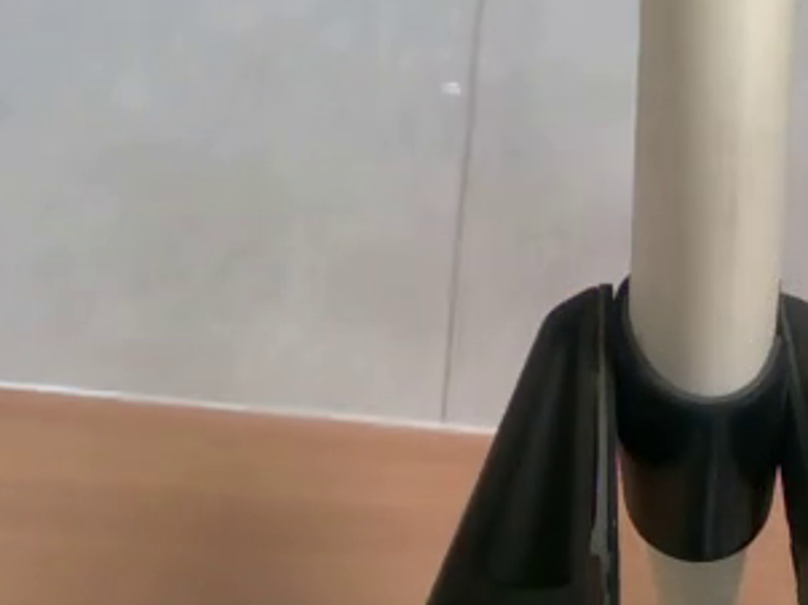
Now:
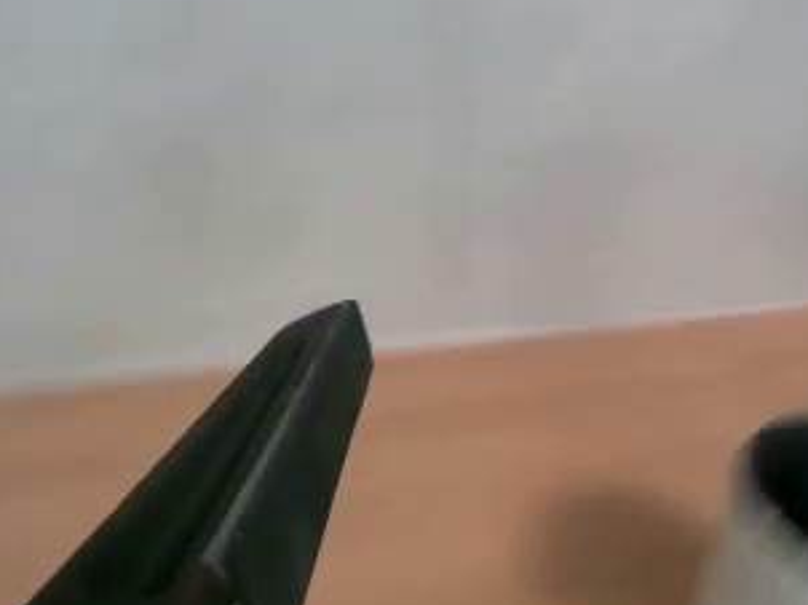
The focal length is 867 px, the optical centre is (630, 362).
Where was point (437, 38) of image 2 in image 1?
[459, 68]
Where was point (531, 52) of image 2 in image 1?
[581, 101]
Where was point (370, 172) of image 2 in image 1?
[367, 214]
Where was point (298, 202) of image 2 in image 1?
[280, 234]
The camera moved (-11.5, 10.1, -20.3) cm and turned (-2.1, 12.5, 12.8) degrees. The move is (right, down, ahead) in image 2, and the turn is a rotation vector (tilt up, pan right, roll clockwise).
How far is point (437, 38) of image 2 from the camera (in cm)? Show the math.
Same point in image 1: (459, 68)
Lens distortion: small
Corrected for the turn = (459, 68) rotated by (2.1, -12.5, -12.8) degrees = (175, 79)
Disparity in x = 175 - 437 = -262 px
Pixels from centre = 175 - 630 = -455 px
Depth = (focal length * move right - pixels from centre * move ahead) / disparity = (867 * (-11.5) - (-455) * (-20.3)) / (-262) = (-9970.5 - 9236.5) / (-262) = -19207 / (-262) = 73.3 cm
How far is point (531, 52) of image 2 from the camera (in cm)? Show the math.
Same point in image 1: (581, 101)
Lens distortion: small
Corrected for the turn = (581, 101) rotated by (2.1, -12.5, -12.8) degrees = (321, 94)
Disparity in x = 321 - 531 = -210 px
Pixels from centre = 321 - 630 = -309 px
Depth = (focal length * move right - pixels from centre * move ahead) / disparity = (867 * (-11.5) - (-309) * (-20.3)) / (-210) = (-9970.5 - 6272.7) / (-210) = -16243.2 / (-210) = 77.3 cm
